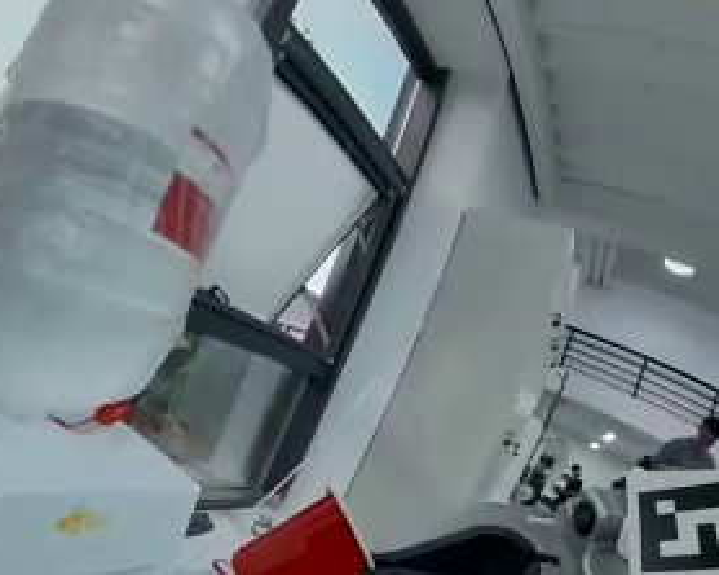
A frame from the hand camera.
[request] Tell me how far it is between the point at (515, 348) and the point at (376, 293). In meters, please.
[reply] 0.596 meters
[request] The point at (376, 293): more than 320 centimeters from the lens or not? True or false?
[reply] False
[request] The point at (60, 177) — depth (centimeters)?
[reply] 24.3 centimeters
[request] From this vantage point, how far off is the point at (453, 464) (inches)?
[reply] 51.9 inches
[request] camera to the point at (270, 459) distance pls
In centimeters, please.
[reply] 154.9 centimeters
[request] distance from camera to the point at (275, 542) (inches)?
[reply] 7.3 inches
